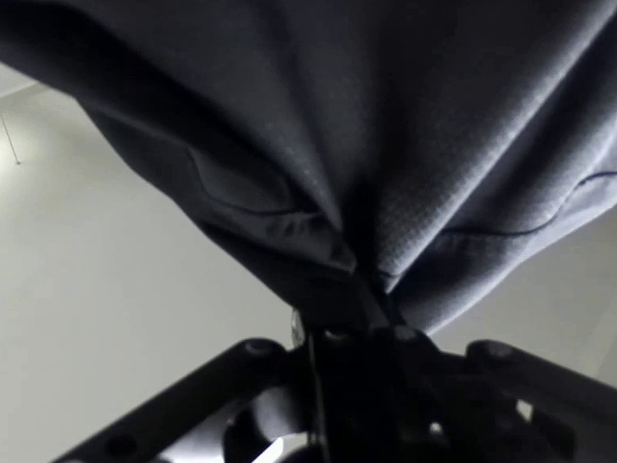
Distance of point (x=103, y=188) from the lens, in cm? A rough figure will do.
218
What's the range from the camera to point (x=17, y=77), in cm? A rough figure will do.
196
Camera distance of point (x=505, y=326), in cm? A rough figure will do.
171
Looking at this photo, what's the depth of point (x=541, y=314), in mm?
1763
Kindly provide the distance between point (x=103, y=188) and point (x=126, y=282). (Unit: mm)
595
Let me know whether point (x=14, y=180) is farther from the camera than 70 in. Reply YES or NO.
YES
